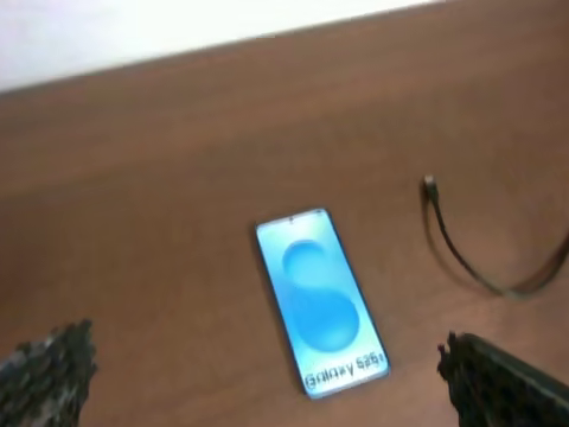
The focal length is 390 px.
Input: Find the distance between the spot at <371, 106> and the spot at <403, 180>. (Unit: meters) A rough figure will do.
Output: Around 0.11 m.
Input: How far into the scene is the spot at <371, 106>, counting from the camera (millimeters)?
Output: Around 456 mm.
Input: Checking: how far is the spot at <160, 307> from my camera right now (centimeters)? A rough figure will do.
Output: Around 34 cm.
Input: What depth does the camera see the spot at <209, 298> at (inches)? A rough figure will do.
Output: Around 14 in.
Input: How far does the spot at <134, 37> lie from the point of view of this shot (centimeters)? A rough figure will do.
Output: Around 45 cm.
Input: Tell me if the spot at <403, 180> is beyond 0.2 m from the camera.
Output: Yes.
